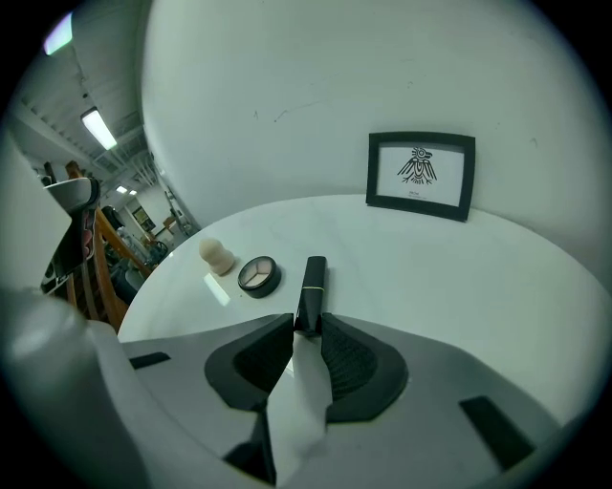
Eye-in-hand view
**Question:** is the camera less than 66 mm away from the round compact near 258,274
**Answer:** no

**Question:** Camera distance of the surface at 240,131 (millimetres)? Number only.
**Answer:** 331

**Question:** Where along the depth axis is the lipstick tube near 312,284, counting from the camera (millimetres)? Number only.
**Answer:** 137

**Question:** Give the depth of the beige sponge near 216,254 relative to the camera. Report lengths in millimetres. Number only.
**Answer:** 181

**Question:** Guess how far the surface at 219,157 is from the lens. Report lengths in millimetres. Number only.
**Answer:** 478

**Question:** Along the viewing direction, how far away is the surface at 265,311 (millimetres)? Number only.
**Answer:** 137

